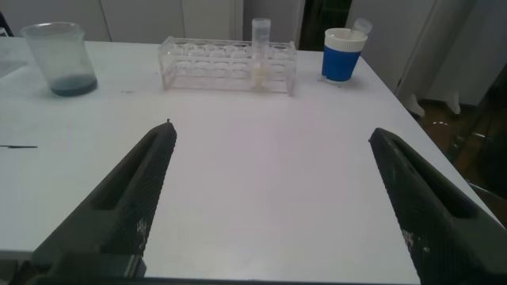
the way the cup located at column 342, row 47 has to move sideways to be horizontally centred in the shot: left.
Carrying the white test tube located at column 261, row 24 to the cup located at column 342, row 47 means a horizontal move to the right in the frame.
